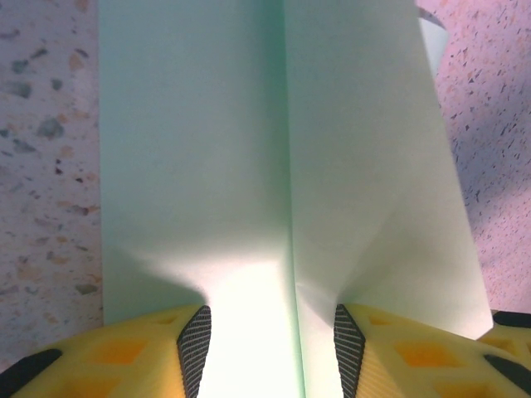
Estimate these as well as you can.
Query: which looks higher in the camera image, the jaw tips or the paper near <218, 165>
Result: the paper near <218, 165>
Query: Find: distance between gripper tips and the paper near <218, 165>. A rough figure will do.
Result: 5 centimeters
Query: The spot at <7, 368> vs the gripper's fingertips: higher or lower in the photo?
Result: lower
